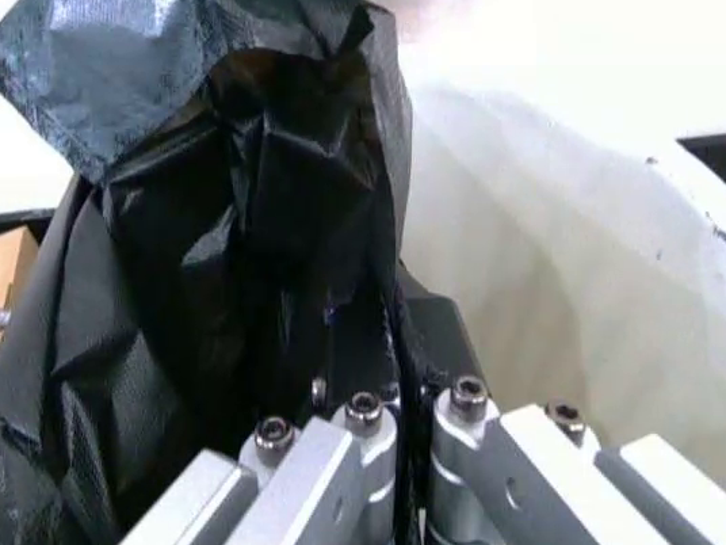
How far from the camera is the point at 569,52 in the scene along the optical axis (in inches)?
16.99

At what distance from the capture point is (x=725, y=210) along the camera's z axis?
0.18 meters

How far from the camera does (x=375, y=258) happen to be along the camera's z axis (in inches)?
4.88

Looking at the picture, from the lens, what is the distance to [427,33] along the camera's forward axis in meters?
0.42

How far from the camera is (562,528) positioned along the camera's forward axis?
6.7cm

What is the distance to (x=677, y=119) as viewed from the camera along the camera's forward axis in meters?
0.49

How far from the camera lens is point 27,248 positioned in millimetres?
505

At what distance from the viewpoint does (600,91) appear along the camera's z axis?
45.8 centimetres

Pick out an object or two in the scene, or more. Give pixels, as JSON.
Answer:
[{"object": "bin", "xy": [558, 269]}, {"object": "garbage bag", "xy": [179, 297]}]
